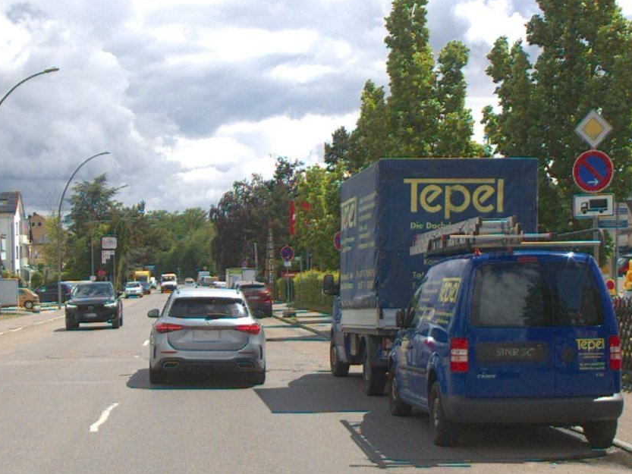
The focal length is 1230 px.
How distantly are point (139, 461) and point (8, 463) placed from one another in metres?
1.16

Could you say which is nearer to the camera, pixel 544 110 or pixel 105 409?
pixel 105 409

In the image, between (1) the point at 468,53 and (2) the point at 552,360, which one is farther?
(1) the point at 468,53

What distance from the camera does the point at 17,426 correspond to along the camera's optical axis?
13.3 meters

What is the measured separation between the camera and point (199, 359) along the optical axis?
17.7 m

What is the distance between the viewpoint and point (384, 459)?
10959 mm

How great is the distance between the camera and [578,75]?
102ft

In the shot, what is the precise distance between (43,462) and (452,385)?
386cm

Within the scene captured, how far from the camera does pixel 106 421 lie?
13567mm

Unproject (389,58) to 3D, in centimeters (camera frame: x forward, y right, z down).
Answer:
(3698, 217, -506)

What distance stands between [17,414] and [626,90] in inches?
792

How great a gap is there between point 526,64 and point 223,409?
1764 cm

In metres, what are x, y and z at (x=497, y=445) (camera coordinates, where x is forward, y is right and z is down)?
(11.73, 1.71, 1.89)

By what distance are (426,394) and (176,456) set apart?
9.86ft

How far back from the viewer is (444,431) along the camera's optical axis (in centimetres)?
1186

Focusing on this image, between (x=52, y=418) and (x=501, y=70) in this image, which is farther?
(x=501, y=70)

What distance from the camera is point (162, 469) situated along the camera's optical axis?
10.3 m

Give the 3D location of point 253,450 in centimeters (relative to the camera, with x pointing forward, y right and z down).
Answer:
(1135, -59, 190)

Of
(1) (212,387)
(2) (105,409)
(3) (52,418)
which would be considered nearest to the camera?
(3) (52,418)

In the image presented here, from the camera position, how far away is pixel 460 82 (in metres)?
37.9

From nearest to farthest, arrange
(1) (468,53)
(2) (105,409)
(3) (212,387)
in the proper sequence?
(2) (105,409)
(3) (212,387)
(1) (468,53)

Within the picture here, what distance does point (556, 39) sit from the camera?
32768 millimetres

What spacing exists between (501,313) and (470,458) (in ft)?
4.91
